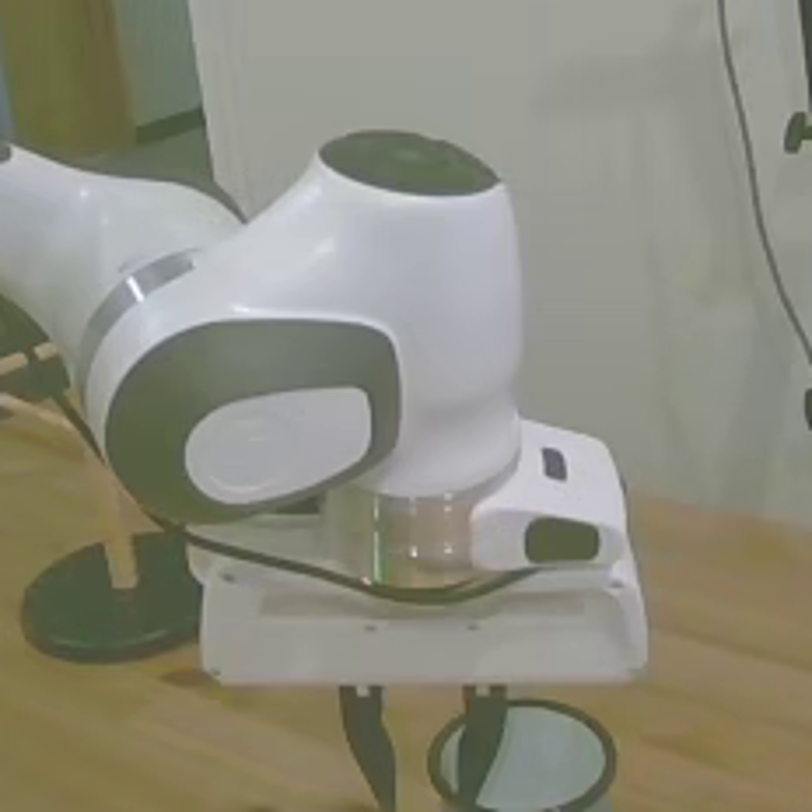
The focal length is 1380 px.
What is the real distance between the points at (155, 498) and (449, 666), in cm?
19.1
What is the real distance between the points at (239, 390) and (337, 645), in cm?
19.0
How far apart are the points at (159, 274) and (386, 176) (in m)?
0.093
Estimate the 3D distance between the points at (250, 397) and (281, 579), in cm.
14.9
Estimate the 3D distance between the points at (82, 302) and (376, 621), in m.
0.196
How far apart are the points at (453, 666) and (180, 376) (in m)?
0.224
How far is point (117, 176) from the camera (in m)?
0.597
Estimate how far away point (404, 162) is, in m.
0.519
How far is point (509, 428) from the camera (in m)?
0.561
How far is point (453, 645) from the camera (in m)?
0.608
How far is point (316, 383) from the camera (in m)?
0.487
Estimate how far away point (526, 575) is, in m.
0.577
